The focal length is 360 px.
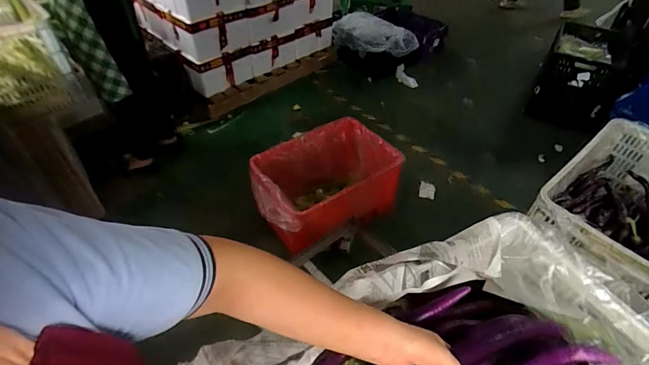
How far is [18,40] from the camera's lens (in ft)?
4.077

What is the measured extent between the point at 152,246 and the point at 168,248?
0.017 metres

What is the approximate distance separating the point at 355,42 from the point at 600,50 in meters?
1.550

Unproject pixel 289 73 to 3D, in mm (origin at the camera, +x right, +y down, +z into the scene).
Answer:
(-273, -850, 2815)

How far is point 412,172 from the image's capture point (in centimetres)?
205.0

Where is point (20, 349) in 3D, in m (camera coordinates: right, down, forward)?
(-0.165, 0.091, 0.197)

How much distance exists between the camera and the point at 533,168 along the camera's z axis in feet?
6.921

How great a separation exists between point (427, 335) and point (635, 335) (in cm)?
30.3

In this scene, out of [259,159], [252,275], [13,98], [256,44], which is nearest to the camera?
[252,275]

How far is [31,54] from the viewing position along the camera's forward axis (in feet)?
4.223

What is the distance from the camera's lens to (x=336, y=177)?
186.1 cm

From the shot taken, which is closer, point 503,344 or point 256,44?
point 503,344

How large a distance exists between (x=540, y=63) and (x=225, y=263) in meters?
2.511

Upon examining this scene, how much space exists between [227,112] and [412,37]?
4.804ft

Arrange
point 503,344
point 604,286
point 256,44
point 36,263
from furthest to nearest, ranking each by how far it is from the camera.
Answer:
point 256,44
point 604,286
point 503,344
point 36,263

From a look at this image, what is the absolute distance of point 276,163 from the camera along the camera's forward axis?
1753mm

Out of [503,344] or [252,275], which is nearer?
[252,275]

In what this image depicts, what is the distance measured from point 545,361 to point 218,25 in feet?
8.196

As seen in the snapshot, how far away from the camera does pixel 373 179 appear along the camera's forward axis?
1.505 meters

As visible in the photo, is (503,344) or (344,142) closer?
(503,344)

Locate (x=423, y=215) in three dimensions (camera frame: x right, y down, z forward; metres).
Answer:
(0.519, 0.175, 1.903)

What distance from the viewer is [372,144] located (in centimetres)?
179.9

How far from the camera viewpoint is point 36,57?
129.6 centimetres
